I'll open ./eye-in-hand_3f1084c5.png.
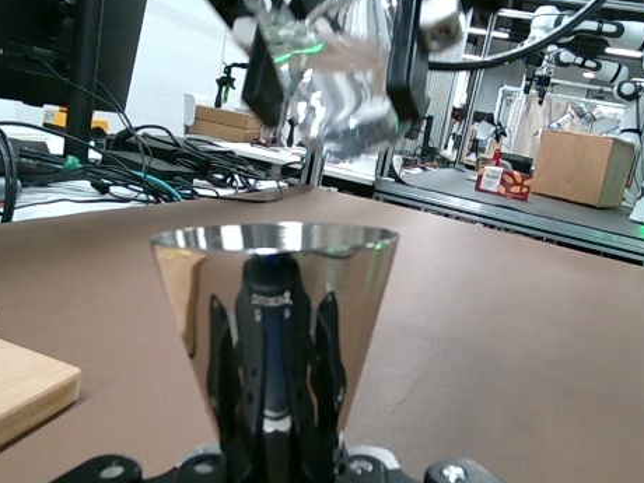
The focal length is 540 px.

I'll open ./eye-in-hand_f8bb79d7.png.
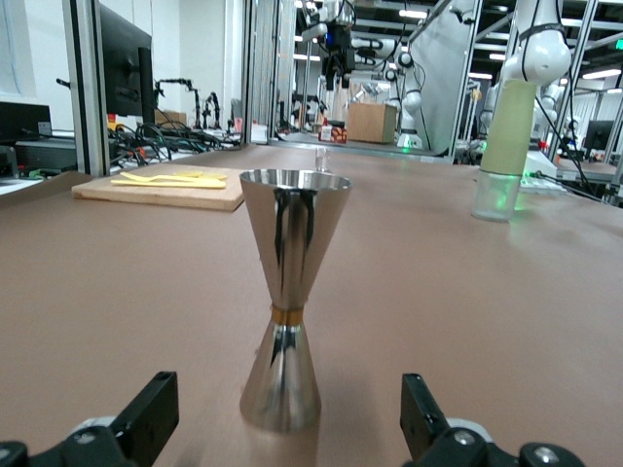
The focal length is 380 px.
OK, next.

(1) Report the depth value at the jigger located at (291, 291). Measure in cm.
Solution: 16.5 centimeters
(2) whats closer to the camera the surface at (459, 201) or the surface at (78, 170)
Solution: the surface at (78, 170)
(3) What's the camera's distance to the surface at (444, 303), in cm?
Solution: 32.4 centimeters
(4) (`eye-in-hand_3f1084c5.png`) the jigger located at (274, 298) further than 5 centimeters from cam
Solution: yes
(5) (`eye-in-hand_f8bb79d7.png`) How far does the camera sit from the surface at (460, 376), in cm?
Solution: 22.8 centimeters
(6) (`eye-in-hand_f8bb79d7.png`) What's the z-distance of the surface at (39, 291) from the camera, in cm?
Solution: 28.0 centimeters
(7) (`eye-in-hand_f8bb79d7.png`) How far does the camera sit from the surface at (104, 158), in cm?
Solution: 68.3 centimeters
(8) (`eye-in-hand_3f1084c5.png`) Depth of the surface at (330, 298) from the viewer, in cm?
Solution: 9.4 centimeters
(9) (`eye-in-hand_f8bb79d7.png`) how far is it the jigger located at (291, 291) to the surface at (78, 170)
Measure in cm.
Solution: 67.0 centimeters
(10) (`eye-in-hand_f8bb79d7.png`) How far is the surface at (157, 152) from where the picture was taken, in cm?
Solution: 106.0 centimeters
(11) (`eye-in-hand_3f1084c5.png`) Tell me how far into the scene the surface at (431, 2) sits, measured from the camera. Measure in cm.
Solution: 20.7 centimeters
